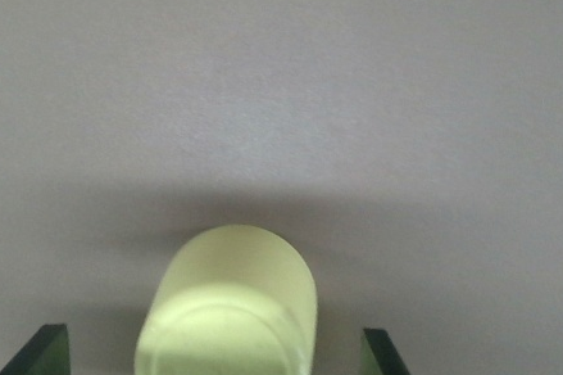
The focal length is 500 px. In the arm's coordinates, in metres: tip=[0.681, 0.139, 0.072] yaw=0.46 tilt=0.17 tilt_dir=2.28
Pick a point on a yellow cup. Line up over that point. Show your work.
Yellow cup: at (225, 351)
Spot straight below the gripper: (219, 340)
Offset right in the picture ~ 0.003 m
Offset up in the picture ~ -0.001 m
Picture right, in the arm's axes = (cos(yaw), sin(yaw)) = (cos(0.46), sin(0.46)) = (0.896, 0.444)
Picture up, in the arm's axes = (-sin(yaw), cos(yaw)) = (-0.444, 0.896)
Move = offset right * picture right + offset up * picture up = 0.003 * (0.896, 0.444) + (-0.001) * (-0.444, 0.896) = (0.003, 0.000) m
Goal = tip + move = (0.681, 0.139) + (0.003, 0.000) = (0.684, 0.139) m
Length of the move = sqrt(0.003**2 + 0.000**2) = 0.003 m
Lined up before moving (within 0.02 m)? 0.003 < 0.02, so yes
